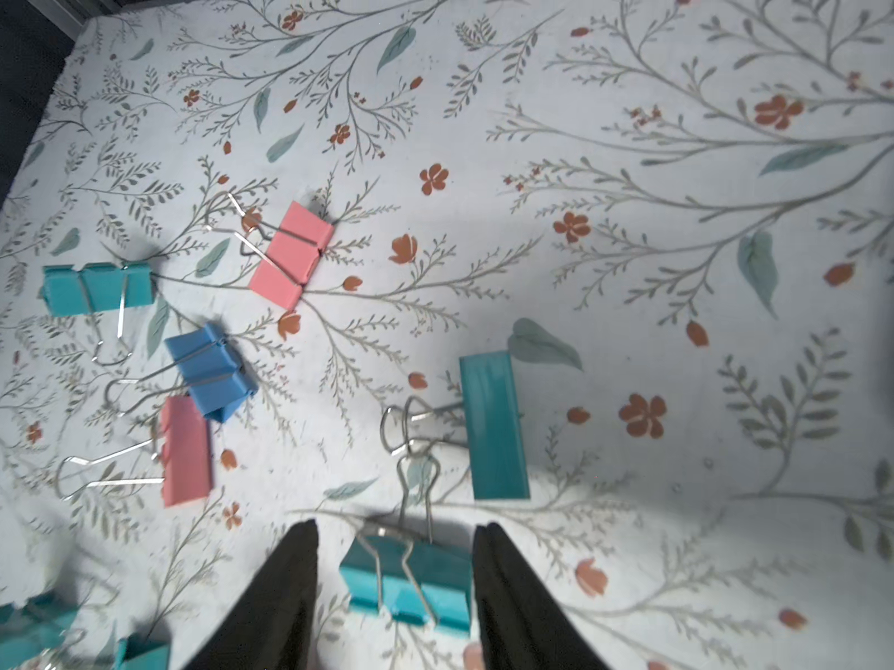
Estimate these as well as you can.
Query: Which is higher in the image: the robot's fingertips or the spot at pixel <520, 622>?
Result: The robot's fingertips are higher in the image.
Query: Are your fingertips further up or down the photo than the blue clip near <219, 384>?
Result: In the photo, the fingertips appear further down.
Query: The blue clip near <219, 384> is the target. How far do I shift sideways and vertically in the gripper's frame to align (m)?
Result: Shift 0.095m to the left and 0.025m down.
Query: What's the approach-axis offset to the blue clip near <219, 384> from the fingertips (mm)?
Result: The blue clip near <219, 384>: 101mm.
